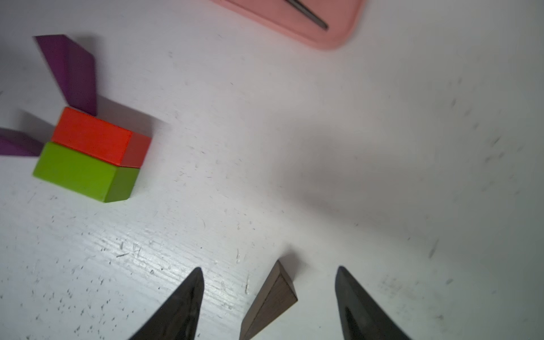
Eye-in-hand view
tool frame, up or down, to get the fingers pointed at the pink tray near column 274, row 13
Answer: up
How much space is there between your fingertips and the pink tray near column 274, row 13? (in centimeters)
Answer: 22.7
